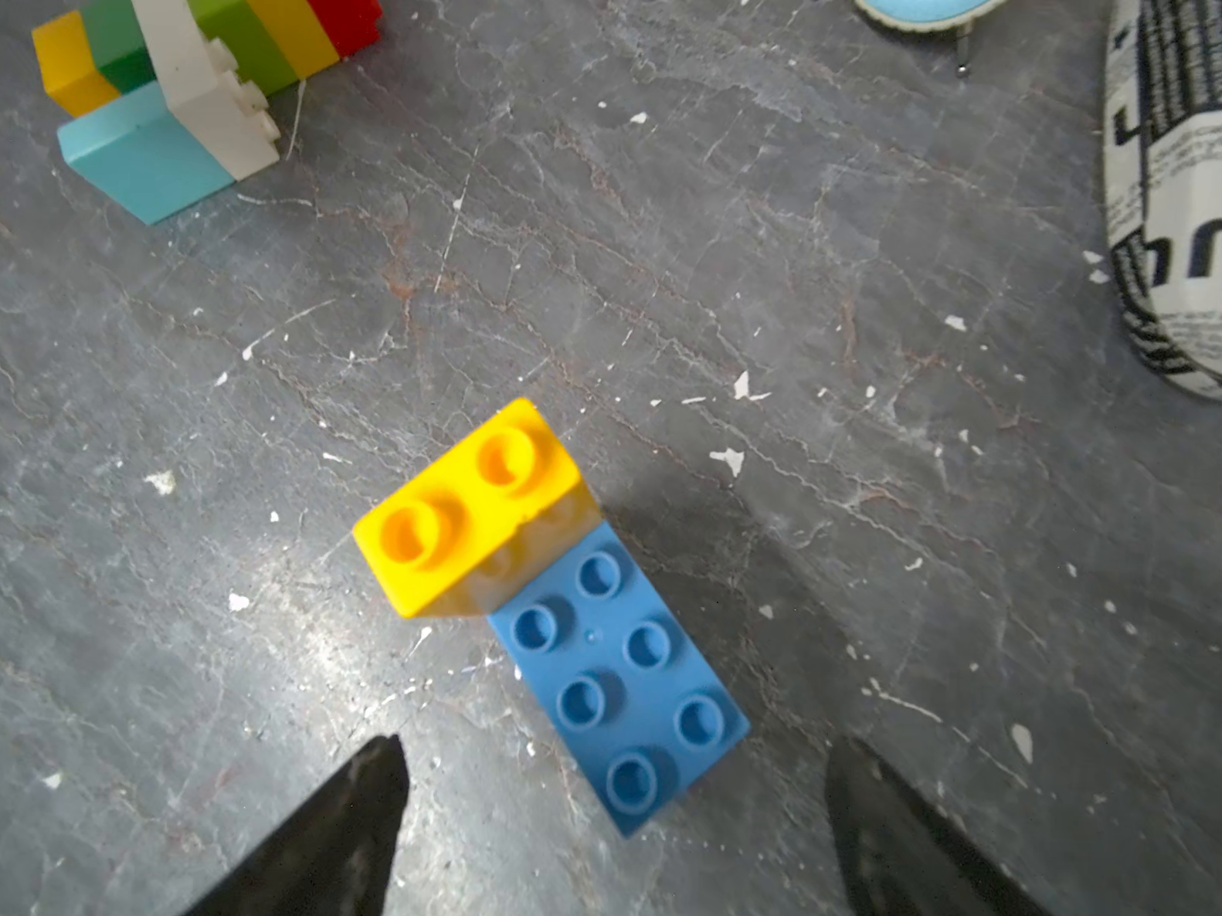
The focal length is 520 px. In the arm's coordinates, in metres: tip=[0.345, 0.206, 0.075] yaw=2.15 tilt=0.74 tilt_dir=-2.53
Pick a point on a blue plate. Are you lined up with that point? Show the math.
Blue plate: at (622, 681)
Spot straight below the gripper: (625, 757)
Offset right in the picture: about 0.000 m
Offset up in the picture: about 0.012 m
Picture right, in the arm's axes = (cos(yaw), sin(yaw)) = (cos(2.15), sin(2.15)) = (-0.547, 0.837)
Picture up, in the arm's axes = (-sin(yaw), cos(yaw)) = (-0.837, -0.547)
Move = offset right * picture right + offset up * picture up = 0.000 * (-0.547, 0.837) + 0.012 * (-0.837, -0.547) = (-0.010, -0.007) m
Target = tip + move = (0.345, 0.206) + (-0.010, -0.007) = (0.335, 0.199) m
Distance to move = sqrt((-0.010)^2 + (-0.007)^2) = 0.012 m
Lined up (within 0.02 m)? 0.012 < 0.02, so yes
